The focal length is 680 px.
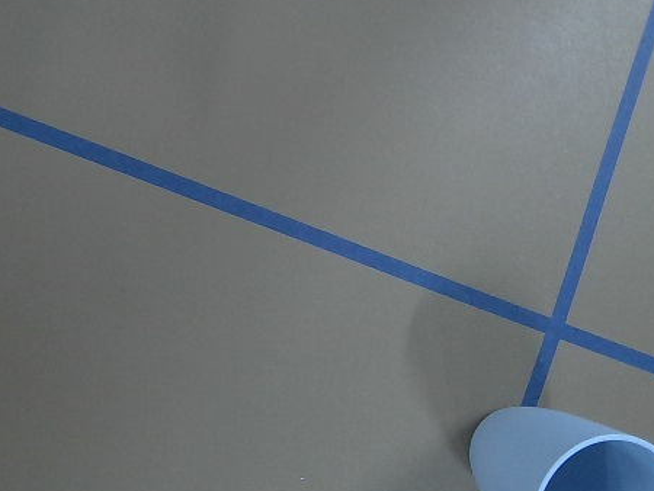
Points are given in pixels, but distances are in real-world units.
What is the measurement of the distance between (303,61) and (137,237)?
13.8 cm

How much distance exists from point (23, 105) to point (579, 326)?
1.138 feet

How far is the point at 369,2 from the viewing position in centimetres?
39.5

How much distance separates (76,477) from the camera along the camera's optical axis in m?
0.370

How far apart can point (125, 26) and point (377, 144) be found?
6.14 inches

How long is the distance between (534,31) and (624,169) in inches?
4.03

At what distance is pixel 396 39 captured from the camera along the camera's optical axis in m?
0.398

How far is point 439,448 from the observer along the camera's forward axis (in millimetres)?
403

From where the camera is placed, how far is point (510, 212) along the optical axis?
40.9cm

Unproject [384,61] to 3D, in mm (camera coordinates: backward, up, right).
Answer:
(-397, 108, 34)

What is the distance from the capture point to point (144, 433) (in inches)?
14.81

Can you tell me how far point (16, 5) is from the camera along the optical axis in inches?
14.36

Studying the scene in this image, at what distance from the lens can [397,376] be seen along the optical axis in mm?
399

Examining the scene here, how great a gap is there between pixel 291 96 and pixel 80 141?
0.120m

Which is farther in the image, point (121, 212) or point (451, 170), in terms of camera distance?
point (451, 170)

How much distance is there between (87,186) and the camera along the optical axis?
0.371 metres

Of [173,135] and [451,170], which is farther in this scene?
[451,170]

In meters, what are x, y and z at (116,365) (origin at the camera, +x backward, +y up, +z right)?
(-0.374, -0.066, -0.116)

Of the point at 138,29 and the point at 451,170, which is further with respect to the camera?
the point at 451,170

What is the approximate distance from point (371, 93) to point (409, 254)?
97 mm

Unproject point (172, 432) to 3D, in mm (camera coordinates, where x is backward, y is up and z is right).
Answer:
(-378, -104, -86)
